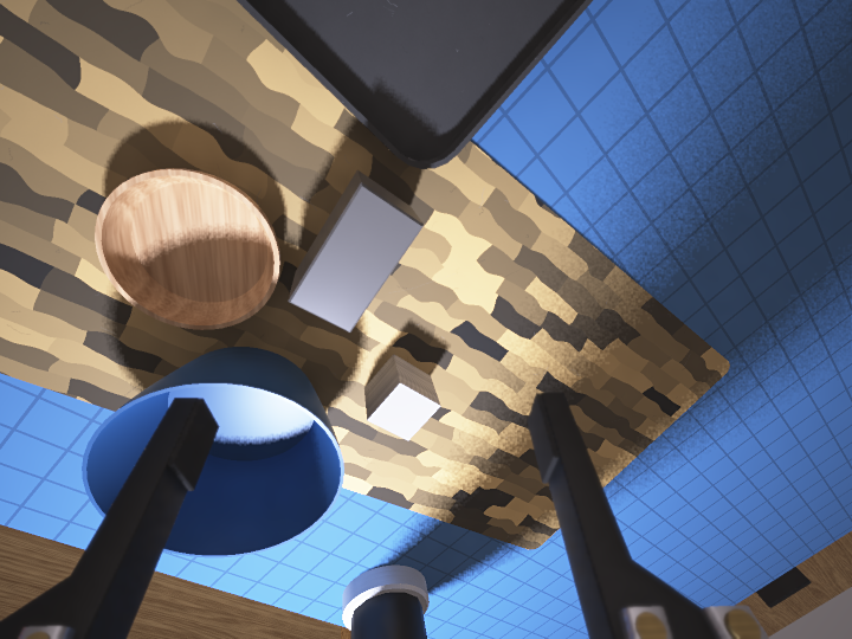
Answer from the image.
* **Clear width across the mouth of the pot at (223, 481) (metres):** 0.134 metres
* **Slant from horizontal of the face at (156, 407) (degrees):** 72°
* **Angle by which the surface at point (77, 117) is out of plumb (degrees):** 90°
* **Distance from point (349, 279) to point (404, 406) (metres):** 0.105 metres
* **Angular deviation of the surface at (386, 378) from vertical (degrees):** 0°
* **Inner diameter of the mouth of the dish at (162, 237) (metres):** 0.085 metres
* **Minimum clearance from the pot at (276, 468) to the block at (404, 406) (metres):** 0.024 metres
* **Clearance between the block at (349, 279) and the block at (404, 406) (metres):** 0.055 metres
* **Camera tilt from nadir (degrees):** 29°
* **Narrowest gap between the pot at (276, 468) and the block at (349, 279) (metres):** 0.045 metres
